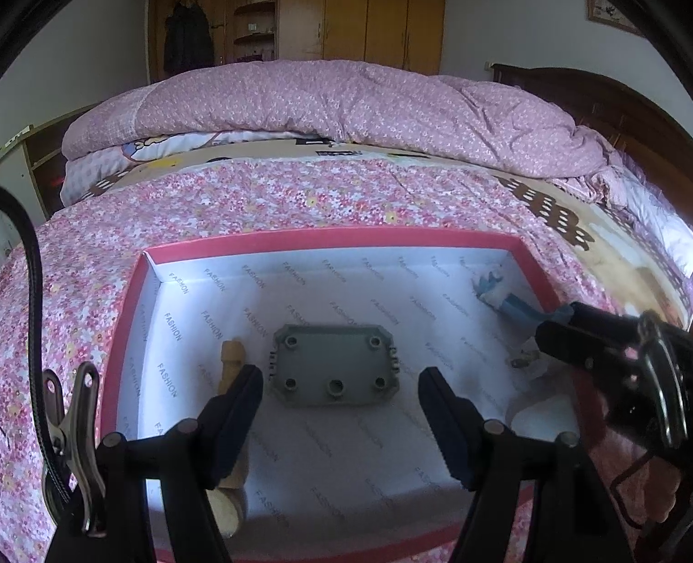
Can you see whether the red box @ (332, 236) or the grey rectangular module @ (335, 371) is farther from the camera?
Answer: red box
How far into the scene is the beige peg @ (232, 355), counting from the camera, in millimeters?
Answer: 132
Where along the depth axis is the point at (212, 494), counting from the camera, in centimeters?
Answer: 8.7
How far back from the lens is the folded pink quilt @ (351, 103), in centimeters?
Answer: 52.7
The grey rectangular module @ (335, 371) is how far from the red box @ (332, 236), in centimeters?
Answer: 8.3
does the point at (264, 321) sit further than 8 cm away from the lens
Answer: yes
